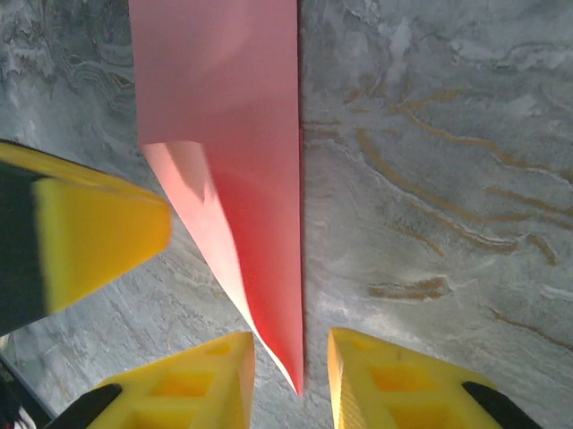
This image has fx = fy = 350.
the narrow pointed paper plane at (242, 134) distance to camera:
134 millimetres
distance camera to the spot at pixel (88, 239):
97 millimetres
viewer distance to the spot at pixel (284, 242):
128 millimetres
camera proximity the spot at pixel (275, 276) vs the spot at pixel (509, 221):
the spot at pixel (509, 221)
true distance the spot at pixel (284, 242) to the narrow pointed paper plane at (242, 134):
45 millimetres
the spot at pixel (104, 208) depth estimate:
100 millimetres
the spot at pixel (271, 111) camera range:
125 millimetres
